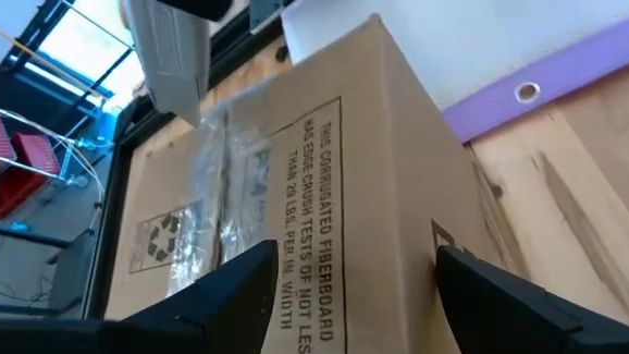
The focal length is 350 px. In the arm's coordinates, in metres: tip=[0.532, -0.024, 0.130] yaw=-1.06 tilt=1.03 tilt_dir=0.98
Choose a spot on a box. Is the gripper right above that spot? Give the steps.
Box: at (299, 218)
Where the gripper would land: (357, 261)
Error right in the picture ≈ -0.015 m
Error up in the picture ≈ 0.016 m
Picture right, in the arm's axes = (cos(yaw), sin(yaw)) = (cos(-1.06), sin(-1.06)) = (0.489, -0.872)
Picture up, in the arm's axes = (-sin(yaw), cos(yaw)) = (0.872, 0.489)
Move = error right × picture right + error up × picture up = -0.015 × (0.489, -0.872) + 0.016 × (0.872, 0.489) = (0.007, 0.021) m
Target = tip + move = (0.532, -0.024) + (0.007, 0.021) = (0.539, -0.003) m
Length of the move = √(0.007² + 0.021²) = 0.022 m
Lined up (within 0.02 m)? 0.022 ≥ 0.02, so no
